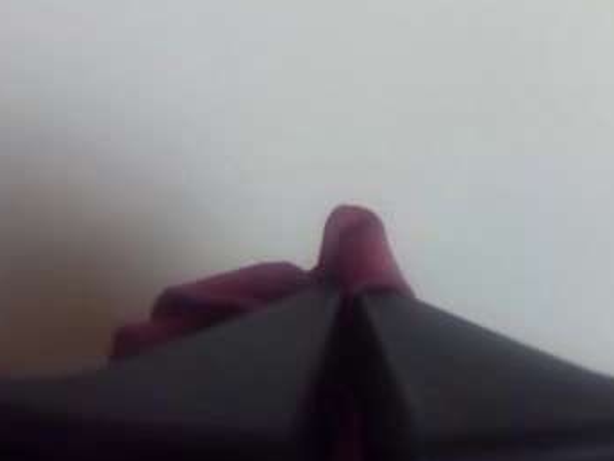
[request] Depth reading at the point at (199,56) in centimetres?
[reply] ~22.5 cm
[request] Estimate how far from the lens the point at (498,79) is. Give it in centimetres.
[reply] ~20.7 cm
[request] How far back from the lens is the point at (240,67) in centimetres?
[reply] ~22.3 cm
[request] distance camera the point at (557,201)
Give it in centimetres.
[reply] ~22.1 cm
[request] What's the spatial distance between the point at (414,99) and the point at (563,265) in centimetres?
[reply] ~9.1 cm
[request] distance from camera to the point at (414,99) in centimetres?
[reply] ~21.6 cm
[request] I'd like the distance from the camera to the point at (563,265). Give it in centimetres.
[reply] ~23.2 cm
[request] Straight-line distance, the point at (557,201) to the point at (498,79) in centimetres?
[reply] ~5.3 cm
